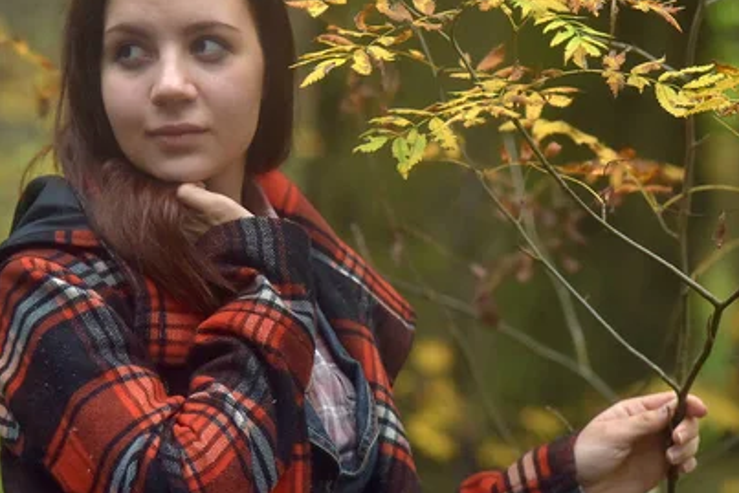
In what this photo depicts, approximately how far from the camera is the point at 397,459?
4.44 meters

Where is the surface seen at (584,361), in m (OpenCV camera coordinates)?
(0.50, 0.27, 6.44)

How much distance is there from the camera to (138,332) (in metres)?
3.98

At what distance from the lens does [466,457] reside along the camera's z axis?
25.0 ft

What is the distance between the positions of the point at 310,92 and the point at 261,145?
5.04 metres

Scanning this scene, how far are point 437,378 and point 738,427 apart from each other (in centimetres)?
84

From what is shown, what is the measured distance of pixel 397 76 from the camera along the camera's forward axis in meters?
4.75

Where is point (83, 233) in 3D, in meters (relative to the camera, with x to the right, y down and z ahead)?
(-0.42, -0.02, 4.03)

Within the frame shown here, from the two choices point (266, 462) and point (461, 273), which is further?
point (461, 273)

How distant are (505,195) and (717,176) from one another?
8.17 m

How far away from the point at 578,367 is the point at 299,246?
2069 mm

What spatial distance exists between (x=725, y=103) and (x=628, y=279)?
4177mm

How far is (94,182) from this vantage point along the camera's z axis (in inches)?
166

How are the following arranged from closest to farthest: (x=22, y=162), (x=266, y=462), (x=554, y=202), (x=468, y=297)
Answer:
1. (x=266, y=462)
2. (x=554, y=202)
3. (x=468, y=297)
4. (x=22, y=162)

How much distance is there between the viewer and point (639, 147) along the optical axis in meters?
7.68

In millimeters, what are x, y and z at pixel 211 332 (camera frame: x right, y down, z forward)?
(-220, 120, 3862)

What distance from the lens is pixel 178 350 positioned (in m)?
4.00

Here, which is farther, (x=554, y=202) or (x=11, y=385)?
(x=554, y=202)

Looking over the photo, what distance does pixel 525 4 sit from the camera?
3.89 m

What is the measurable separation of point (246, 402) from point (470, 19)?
323cm

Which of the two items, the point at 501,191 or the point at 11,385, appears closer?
the point at 11,385

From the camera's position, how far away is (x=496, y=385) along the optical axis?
7.87m

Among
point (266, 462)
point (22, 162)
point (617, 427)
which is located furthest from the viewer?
point (22, 162)
